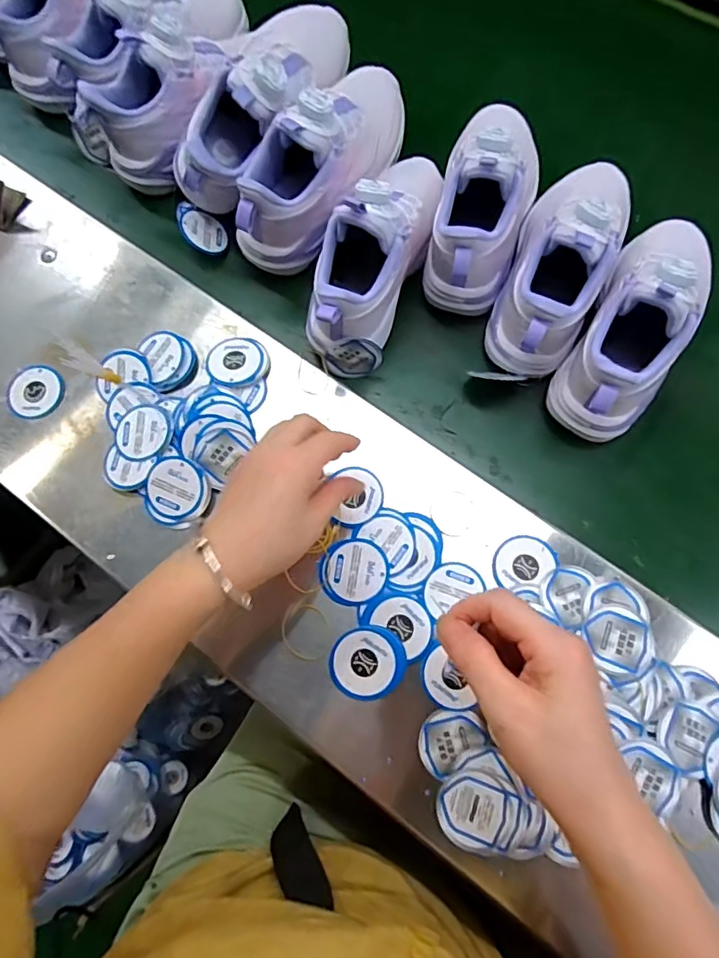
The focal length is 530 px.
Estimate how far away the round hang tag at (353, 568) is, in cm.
40.5
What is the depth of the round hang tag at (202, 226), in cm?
50.8
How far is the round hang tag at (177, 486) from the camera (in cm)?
42.6
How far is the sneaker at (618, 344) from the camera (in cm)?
42.4
